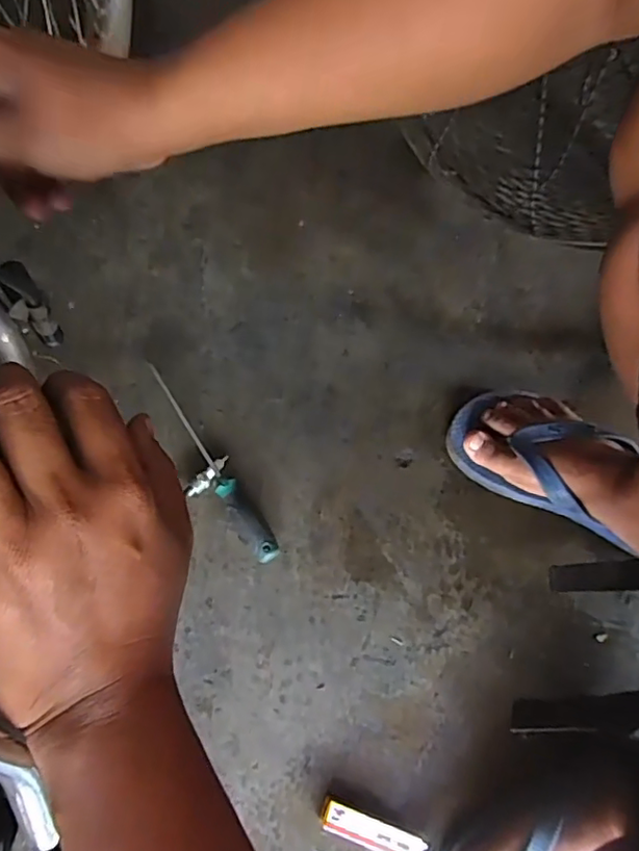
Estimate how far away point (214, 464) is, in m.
0.570
